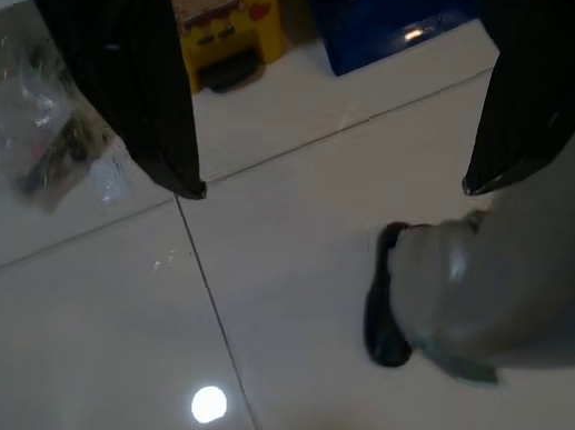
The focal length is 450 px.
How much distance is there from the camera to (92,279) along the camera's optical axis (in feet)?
2.057

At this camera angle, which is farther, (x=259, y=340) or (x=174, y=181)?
(x=259, y=340)

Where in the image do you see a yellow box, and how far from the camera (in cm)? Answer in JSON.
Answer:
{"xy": [218, 12], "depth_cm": 58.2}

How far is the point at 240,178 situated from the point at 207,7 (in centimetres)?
22.0

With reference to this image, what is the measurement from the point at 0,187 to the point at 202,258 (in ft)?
0.973

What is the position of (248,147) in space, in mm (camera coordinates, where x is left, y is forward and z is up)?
(55, 650, 97)

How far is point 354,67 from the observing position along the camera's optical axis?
699 mm

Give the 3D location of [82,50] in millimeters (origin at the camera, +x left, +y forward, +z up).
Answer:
(30, 68, 24)

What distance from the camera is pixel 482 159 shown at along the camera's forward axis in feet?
0.353

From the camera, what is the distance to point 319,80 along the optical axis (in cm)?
65.6

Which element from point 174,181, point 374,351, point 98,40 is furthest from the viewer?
point 374,351

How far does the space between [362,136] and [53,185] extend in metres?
0.436

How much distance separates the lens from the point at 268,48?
0.659 metres

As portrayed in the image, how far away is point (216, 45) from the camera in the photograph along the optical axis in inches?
24.86

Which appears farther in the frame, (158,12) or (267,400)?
(267,400)

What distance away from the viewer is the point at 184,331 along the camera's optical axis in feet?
1.997

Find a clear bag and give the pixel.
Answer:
(42, 135)

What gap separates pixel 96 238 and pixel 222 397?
0.914 ft

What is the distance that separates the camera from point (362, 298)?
2.045ft
